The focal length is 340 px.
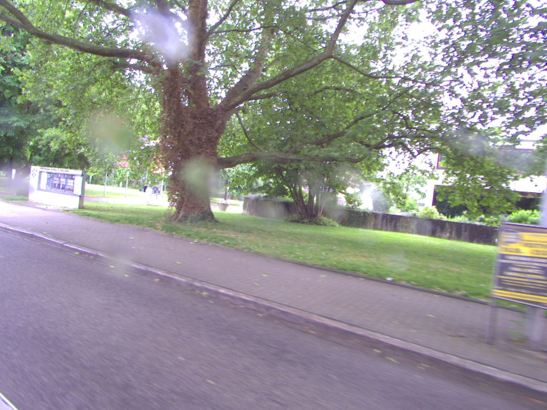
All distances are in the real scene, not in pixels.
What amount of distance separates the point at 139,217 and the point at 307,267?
9423 millimetres

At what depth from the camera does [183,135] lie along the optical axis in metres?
12.0

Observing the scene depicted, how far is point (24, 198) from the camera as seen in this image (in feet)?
61.2

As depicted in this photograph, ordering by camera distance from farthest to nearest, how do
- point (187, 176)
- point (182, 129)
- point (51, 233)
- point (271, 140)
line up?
point (271, 140), point (187, 176), point (182, 129), point (51, 233)

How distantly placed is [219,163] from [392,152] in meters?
8.08

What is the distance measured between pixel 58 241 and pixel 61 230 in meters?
1.77

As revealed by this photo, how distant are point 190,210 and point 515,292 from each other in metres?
11.0

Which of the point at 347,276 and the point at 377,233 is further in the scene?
the point at 377,233

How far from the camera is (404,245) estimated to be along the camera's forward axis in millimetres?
15137

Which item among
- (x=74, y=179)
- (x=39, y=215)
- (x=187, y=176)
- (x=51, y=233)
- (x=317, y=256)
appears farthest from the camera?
(x=74, y=179)

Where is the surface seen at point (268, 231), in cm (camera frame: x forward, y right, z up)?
(1459, -21, -110)

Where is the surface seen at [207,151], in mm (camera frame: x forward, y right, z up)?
(13189, -2547, 1996)

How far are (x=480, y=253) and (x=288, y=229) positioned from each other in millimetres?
8864

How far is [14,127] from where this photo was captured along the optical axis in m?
27.0

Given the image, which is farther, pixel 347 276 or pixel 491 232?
pixel 491 232

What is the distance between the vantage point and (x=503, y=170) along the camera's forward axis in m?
11.5

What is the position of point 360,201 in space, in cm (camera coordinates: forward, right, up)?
(2721, 707, 24)

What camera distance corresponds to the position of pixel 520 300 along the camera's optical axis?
3.97 m

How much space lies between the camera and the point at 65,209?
15.9 m

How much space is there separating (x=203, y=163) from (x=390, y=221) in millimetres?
16762

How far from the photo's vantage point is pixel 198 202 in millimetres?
13101

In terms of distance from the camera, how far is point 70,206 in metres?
16.3
